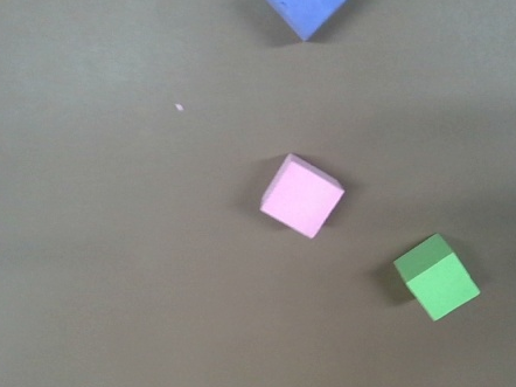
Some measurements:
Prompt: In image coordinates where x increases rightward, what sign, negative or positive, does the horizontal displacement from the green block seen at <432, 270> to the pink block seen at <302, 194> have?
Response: Negative

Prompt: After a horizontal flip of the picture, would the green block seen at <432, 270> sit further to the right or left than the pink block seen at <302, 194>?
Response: Left

